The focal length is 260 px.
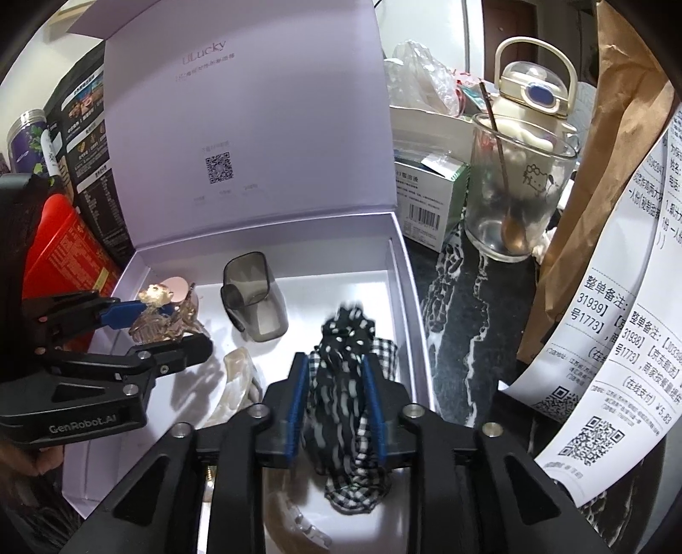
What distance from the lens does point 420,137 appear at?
0.167 metres

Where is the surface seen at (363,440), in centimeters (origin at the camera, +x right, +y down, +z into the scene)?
(1.2, 6.5, 10.1)

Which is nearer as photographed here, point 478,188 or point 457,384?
point 457,384

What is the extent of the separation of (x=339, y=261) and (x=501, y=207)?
0.442ft

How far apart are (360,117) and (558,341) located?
15.3 cm

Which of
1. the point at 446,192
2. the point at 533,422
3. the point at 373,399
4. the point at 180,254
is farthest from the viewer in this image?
the point at 180,254

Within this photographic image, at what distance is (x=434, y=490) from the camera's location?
4.4 centimetres

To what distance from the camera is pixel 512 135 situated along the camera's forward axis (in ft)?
0.542

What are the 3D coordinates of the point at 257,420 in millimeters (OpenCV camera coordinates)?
(-24, 40, 71)

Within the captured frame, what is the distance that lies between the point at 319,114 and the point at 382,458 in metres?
0.164

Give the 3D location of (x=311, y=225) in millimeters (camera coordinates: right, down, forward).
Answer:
(-16, -43, 167)

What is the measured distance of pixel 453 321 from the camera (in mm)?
170

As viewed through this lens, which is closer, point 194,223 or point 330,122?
point 330,122

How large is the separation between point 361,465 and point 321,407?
0.033 metres

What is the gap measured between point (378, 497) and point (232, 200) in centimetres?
19.2

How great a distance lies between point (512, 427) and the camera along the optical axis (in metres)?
0.117

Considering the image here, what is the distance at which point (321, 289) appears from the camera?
0.641 feet

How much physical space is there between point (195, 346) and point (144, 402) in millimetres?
53

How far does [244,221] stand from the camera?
168 mm

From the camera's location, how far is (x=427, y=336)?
0.167m

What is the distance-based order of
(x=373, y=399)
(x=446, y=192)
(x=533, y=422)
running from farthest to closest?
(x=446, y=192) → (x=533, y=422) → (x=373, y=399)

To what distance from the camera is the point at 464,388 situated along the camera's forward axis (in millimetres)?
140

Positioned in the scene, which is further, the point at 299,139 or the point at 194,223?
the point at 194,223
